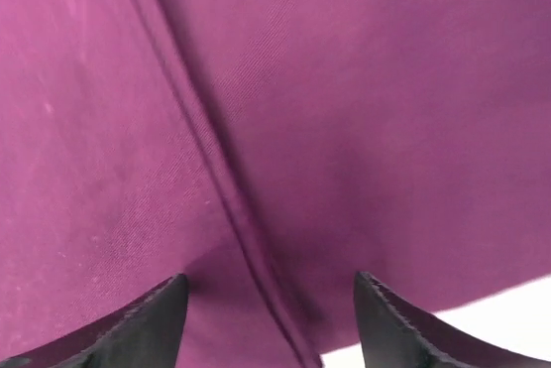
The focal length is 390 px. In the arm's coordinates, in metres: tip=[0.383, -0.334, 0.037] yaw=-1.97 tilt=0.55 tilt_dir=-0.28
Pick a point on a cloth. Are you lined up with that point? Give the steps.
Cloth: at (268, 136)
Where the gripper would land: (273, 270)
Gap right in the image ≈ -0.002 m
Gap up in the image ≈ 0.053 m
Image right, in the arm's axes = (cos(yaw), sin(yaw)) = (cos(-1.97), sin(-1.97)) = (-0.389, -0.921)
Image up, in the arm's axes = (-sin(yaw), cos(yaw)) = (0.921, -0.389)
Move = gap right × image right + gap up × image up = -0.002 × (-0.389, -0.921) + 0.053 × (0.921, -0.389) = (0.050, -0.019) m
New position = tip + move = (0.383, -0.334) + (0.050, -0.019) = (0.433, -0.353) m
Length of the move = √(0.050² + (-0.019)²) = 0.053 m
Lined up (within 0.02 m)? 0.053 ≥ 0.02, so no
